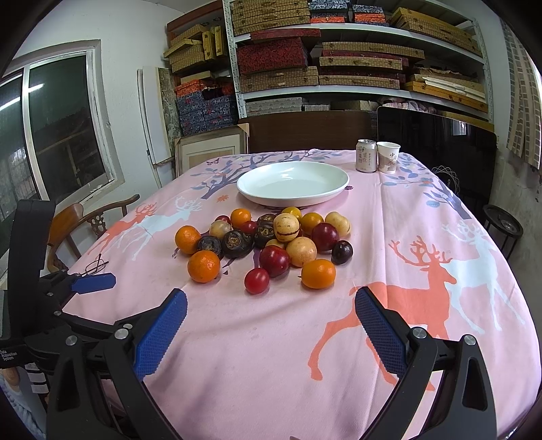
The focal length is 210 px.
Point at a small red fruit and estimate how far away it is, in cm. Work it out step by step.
Location: (256, 280)
Opposite edges: (244, 285), (269, 277)
Apparent size = sqrt((269 - 244)^2 + (285 - 277)^2) = 26 px
Actual size ≈ 3.1 cm
Distance from the camera = focal length * actual size / apparent size = 210 * 3.1 / 26 = 25.0 cm
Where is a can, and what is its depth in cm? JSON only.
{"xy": [366, 156], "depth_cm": 52.0}
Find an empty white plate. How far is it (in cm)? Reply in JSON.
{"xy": [293, 183], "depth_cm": 50.4}
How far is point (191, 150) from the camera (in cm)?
146.3
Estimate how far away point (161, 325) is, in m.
0.076
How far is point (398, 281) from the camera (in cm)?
22.3
